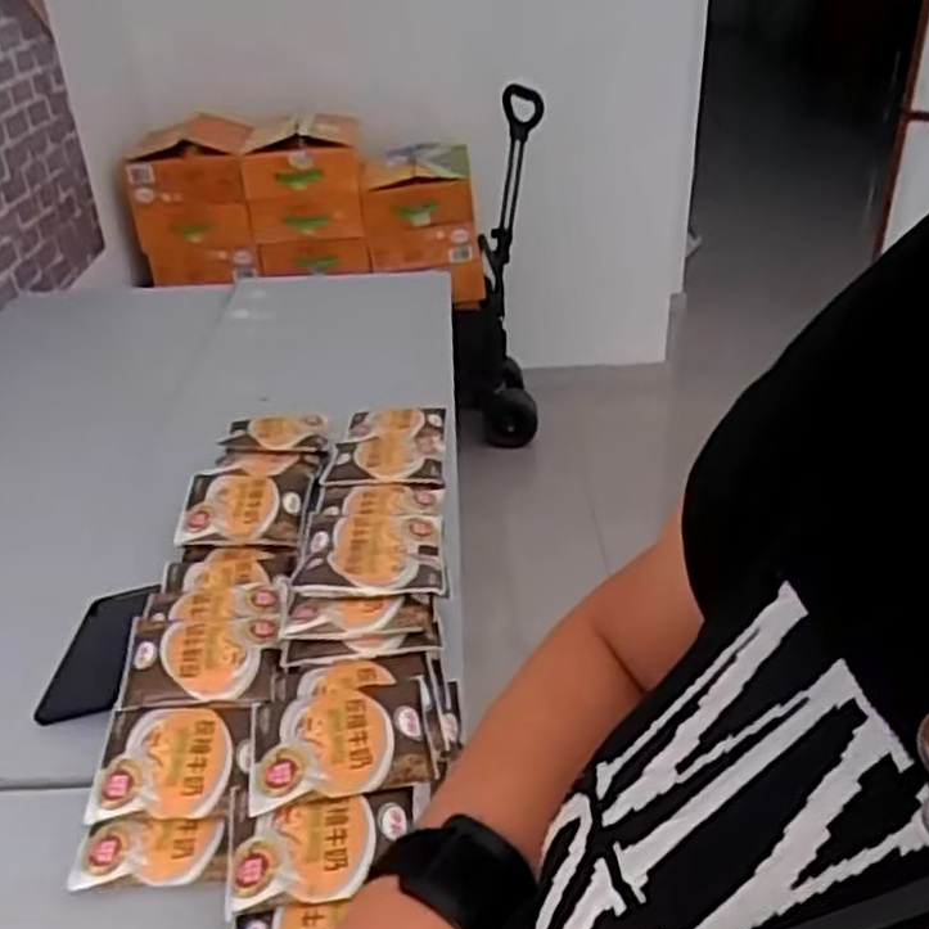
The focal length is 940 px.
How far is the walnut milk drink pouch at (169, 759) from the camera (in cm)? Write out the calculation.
Endpoints: (96, 771), (250, 763)
Physical size ~ 11.9 cm
Size in pixels = sqrt((250 - 96)**2 + (771 - 763)**2) = 154 px
Distance from the camera = focal length * physical size / size in pixels = 940 * 11.9 / 154 = 72.6 cm
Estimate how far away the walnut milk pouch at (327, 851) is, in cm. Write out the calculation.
Endpoints: (230, 824), (424, 805)
Physical size ~ 13.3 cm
Size in pixels = sqrt((424 - 230)**2 + (824 - 805)**2) = 195 px
Distance from the camera = focal length * physical size / size in pixels = 940 * 13.3 / 195 = 64.1 cm
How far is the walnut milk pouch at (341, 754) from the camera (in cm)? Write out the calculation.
Endpoints: (248, 771), (430, 735)
Physical size ~ 13.8 cm
Size in pixels = sqrt((430 - 248)**2 + (771 - 735)**2) = 186 px
Distance from the camera = focal length * physical size / size in pixels = 940 * 13.8 / 186 = 69.7 cm
